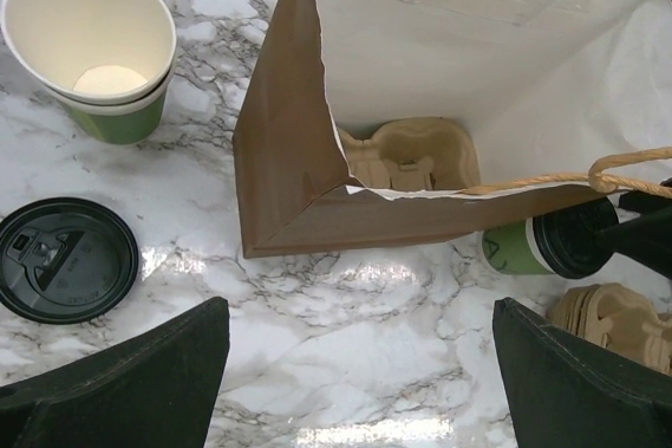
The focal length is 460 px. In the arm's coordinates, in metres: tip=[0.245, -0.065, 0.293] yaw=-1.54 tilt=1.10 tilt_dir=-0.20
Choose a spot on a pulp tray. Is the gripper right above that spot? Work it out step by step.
Pulp tray: at (408, 155)
Where the gripper would land: (240, 323)
Gap right in the picture ~ 0.140 m
Gap up in the picture ~ 0.159 m
Picture right, in the arm's axes = (cos(yaw), sin(yaw)) = (cos(-1.54), sin(-1.54)) = (0.031, -1.000)
Picture up, in the arm's axes = (-sin(yaw), cos(yaw)) = (1.000, 0.031)
Move = gap right * picture right + gap up * picture up = 0.140 * (0.031, -1.000) + 0.159 * (1.000, 0.031) = (0.163, -0.135) m
Goal = tip + move = (0.245, -0.065) + (0.163, -0.135) = (0.408, -0.200) m
Distance to move = sqrt(0.163**2 + (-0.135)**2) = 0.212 m
Lined up (within 0.02 m)? 0.212 >= 0.02, so no
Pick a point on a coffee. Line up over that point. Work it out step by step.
Coffee: at (553, 244)
Where the gripper would land: (240, 323)
Gap right in the picture ~ 0.241 m
Gap up in the picture ~ 0.067 m
Picture right, in the arm's axes = (cos(yaw), sin(yaw)) = (cos(-1.54), sin(-1.54)) = (0.031, -1.000)
Picture up, in the arm's axes = (-sin(yaw), cos(yaw)) = (1.000, 0.031)
Move = gap right * picture right + gap up * picture up = 0.241 * (0.031, -1.000) + 0.067 * (1.000, 0.031) = (0.074, -0.239) m
Goal = tip + move = (0.245, -0.065) + (0.074, -0.239) = (0.319, -0.304) m
Distance to move = sqrt(0.074**2 + (-0.239)**2) = 0.250 m
Lined up before the move (within 0.02 m)? 0.250 >= 0.02, so no
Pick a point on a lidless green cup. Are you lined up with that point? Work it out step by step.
Lidless green cup: at (89, 49)
Where the gripper would land: (240, 323)
Gap right in the picture ~ -0.126 m
Gap up in the picture ~ 0.198 m
Picture right, in the arm's axes = (cos(yaw), sin(yaw)) = (cos(-1.54), sin(-1.54)) = (0.031, -1.000)
Picture up, in the arm's axes = (-sin(yaw), cos(yaw)) = (1.000, 0.031)
Move = gap right * picture right + gap up * picture up = -0.126 * (0.031, -1.000) + 0.198 * (1.000, 0.031) = (0.194, 0.132) m
Goal = tip + move = (0.245, -0.065) + (0.194, 0.132) = (0.439, 0.067) m
Distance to move = sqrt(0.194**2 + 0.132**2) = 0.235 m
Lined up (within 0.02 m)? 0.235 >= 0.02, so no
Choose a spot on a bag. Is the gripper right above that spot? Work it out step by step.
Bag: at (472, 66)
Where the gripper would land: (240, 323)
Gap right in the picture ~ 0.131 m
Gap up in the picture ~ 0.181 m
Picture right, in the arm's axes = (cos(yaw), sin(yaw)) = (cos(-1.54), sin(-1.54)) = (0.031, -1.000)
Picture up, in the arm's axes = (-sin(yaw), cos(yaw)) = (1.000, 0.031)
Move = gap right * picture right + gap up * picture up = 0.131 * (0.031, -1.000) + 0.181 * (1.000, 0.031) = (0.185, -0.125) m
Goal = tip + move = (0.245, -0.065) + (0.185, -0.125) = (0.430, -0.190) m
Distance to move = sqrt(0.185**2 + (-0.125)**2) = 0.223 m
Lined up (within 0.02 m)? 0.223 >= 0.02, so no
